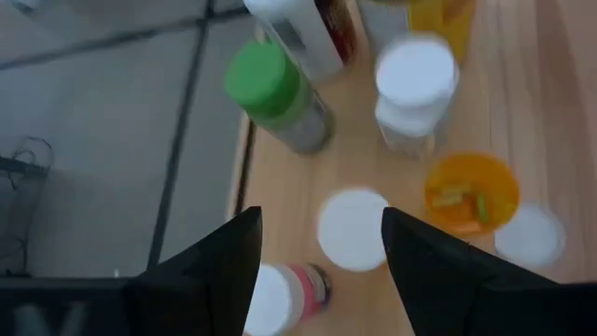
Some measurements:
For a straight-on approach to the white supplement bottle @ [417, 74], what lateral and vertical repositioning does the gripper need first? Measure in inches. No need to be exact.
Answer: Approximately 2 in right and 2 in up.
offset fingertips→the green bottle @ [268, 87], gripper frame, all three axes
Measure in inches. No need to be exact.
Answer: Should be 1 in left, 2 in up and 3 in forward.
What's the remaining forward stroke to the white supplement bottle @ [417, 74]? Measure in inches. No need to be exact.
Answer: Roughly 3 in ahead of the tips.
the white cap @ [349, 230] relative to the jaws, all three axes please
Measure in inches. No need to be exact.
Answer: The white cap @ [349, 230] is 1 in right, 1 in down and 2 in forward.
